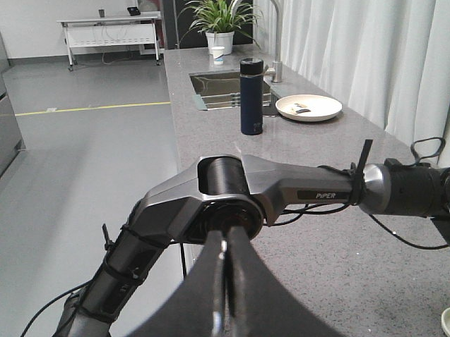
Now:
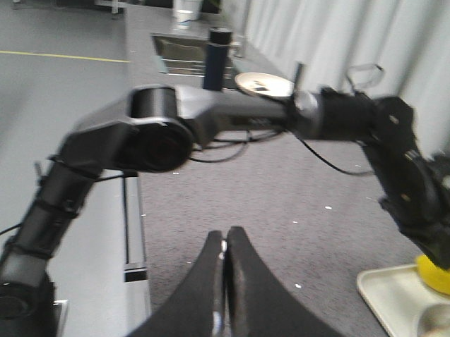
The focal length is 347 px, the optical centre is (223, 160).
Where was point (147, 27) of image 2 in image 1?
[185, 68]
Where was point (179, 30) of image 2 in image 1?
[215, 66]
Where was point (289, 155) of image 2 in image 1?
hidden
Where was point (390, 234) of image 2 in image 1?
out of view
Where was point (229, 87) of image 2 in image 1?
[269, 113]
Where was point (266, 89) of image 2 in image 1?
[308, 110]
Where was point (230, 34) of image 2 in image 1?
[263, 62]
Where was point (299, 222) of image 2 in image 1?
[363, 253]
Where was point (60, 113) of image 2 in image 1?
[116, 160]
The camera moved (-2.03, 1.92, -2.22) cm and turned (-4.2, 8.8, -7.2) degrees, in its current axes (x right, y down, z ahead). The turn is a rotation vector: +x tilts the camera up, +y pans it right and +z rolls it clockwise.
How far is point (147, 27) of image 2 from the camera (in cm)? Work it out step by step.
Match in image 1: (185, 68)
Lens distortion: small
Without the rotation = (185, 68) rotated by (4.2, -8.8, 7.2) degrees = (143, 30)
Parallax in x = 143 - 147 = -4 px, too small to triangulate
Depth by eye: about 183.4 cm
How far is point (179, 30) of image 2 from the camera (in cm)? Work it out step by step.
Match in image 1: (215, 66)
Lens distortion: small
Without the rotation = (215, 66) rotated by (4.2, -8.8, 7.2) degrees = (174, 33)
Parallax in x = 174 - 179 = -5 px, too small to triangulate
Depth by eye: about 188.2 cm
